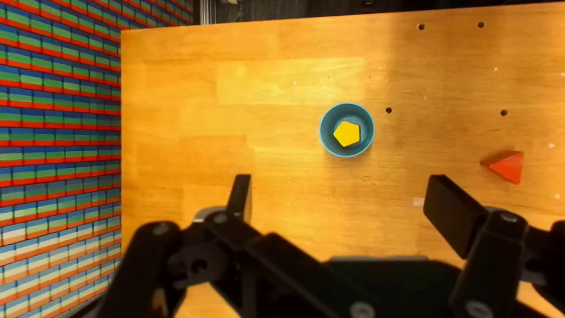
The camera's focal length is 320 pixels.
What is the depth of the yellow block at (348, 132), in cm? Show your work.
Physical size ≈ 3.7 cm
Endpoints: (339, 142), (357, 125)
Size in pixels = √((357 − 339)² + (142 − 125)²) = 25 px
Depth = focal length × physical size / size in pixels = 320 × 3.7 / 25 = 47.4 cm
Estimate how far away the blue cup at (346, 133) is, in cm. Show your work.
Physical size ≈ 8.3 cm
Endpoints: (346, 103), (346, 157)
Size in pixels = 157 − 103 = 54 px
Depth = focal length × physical size / size in pixels = 320 × 8.3 / 54 = 49.2 cm
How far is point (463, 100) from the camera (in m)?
0.49
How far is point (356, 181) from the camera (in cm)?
54.0
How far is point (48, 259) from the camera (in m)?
0.68
